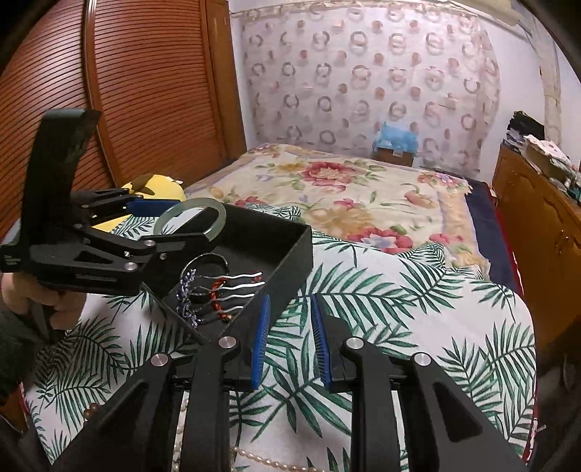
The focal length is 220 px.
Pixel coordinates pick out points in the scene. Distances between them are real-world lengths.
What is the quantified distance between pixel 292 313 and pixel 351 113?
1.941m

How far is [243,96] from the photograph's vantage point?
1.839 meters

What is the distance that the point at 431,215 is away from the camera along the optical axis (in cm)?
75.0

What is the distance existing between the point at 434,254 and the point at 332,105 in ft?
5.535

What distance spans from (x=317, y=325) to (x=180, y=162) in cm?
116.8

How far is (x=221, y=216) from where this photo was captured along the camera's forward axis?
18.3 centimetres

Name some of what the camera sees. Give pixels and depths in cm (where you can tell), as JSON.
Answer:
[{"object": "bangle", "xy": [214, 218]}, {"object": "leaf-print cloth", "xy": [418, 309], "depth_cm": 17.8}, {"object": "hairpins", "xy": [242, 286], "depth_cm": 22.1}, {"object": "tray", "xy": [291, 254], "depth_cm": 17.2}]

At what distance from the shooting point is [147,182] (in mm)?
633

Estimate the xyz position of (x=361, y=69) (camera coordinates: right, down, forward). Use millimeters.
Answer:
(583, -1429, 1339)

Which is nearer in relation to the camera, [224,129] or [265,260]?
[265,260]

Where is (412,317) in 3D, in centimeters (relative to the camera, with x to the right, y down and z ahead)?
(11.2, 6.5, 17.4)

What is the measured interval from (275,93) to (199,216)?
6.772 ft

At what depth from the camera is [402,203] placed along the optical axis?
0.830 m

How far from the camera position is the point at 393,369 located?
6.7 centimetres

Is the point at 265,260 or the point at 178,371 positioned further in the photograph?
the point at 265,260

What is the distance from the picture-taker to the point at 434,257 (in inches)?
19.68

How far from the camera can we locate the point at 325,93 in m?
1.599
